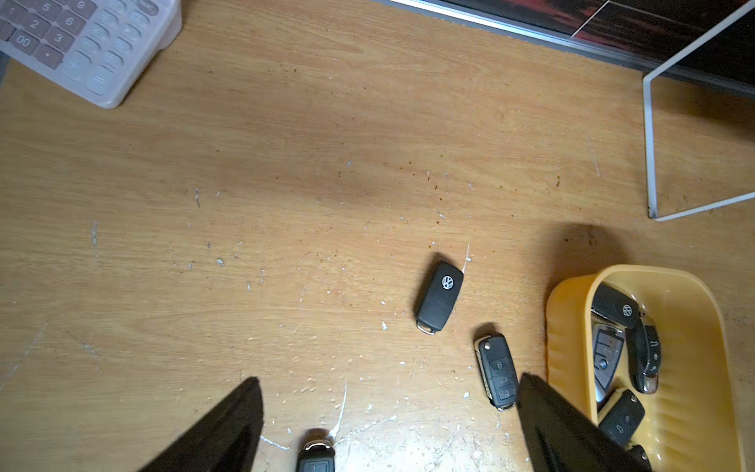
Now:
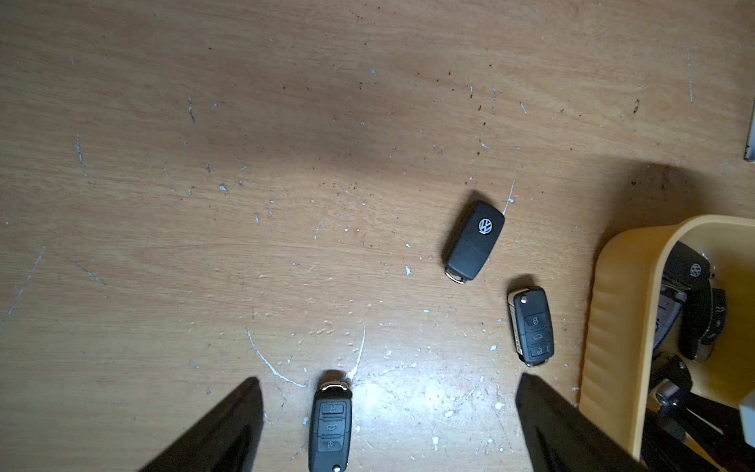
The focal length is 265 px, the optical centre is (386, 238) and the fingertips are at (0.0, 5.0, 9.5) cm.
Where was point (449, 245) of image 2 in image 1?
[418, 301]
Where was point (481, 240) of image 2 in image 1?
[445, 294]
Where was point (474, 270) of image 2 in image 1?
[442, 322]
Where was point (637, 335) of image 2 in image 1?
[582, 371]
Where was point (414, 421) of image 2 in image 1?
out of view
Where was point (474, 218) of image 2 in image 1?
[437, 276]
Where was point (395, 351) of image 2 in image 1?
[375, 405]
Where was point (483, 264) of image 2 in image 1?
[449, 316]
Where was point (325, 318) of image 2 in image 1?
[309, 376]
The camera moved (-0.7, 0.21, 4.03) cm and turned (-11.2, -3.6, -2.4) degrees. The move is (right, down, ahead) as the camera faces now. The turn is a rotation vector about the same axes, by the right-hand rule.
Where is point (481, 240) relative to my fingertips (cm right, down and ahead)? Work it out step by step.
Match in image 1: (445, 294)
Lens distortion: small
With the camera's turn undone = (445, 294) rotated by (11.2, 3.6, 2.4) degrees = (460, 245)
Parallax in x = 460 - 481 = -21 px
Pixels from centre = 460 - 386 = 74 px
Depth = (focal length * move right - pixels from centre * move ahead) / parallax = (265 * (-0.7) - 74 * 4.03) / (-21) = (-185.5 - 298.22) / (-21) = -483.72 / (-21) = 23.0 cm
Right of the camera = (x - centre x) * depth / focal length = (481 - 386) * 23.0 / 265 = 8.2 cm
Down from the camera = (y - centre y) * depth / focal length = (240 - 238) * 23.0 / 265 = 0.2 cm
Offset = (right, down, depth) - fingertips = (8.2, 0.2, 23.0) - (0.0, 5.0, 9.5) = (8.2, -4.8, 13.5) cm
Between the fingers? no
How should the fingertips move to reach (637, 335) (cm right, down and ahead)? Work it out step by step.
Match in image 1: (582, 371)
Lens distortion: small
With the camera's turn undone = (582, 371) rotated by (11.2, 3.6, 2.4) degrees = (587, 324)
Parallax in x = 587 - 637 = -50 px
Pixels from centre = 587 - 386 = 201 px
Depth = (focal length * move right - pixels from centre * move ahead) / parallax = (265 * (-0.7) - 201 * 4.03) / (-50) = (-185.5 - 810.03) / (-50) = -995.53 / (-50) = 19.9 cm
Right of the camera ≈ 18.9 cm
Down from the camera ≈ 6.8 cm
Offset = (right, down, depth) - fingertips = (18.9, 6.8, 19.9) - (0.0, 5.0, 9.5) = (18.9, 1.8, 10.4) cm
Between the fingers? no
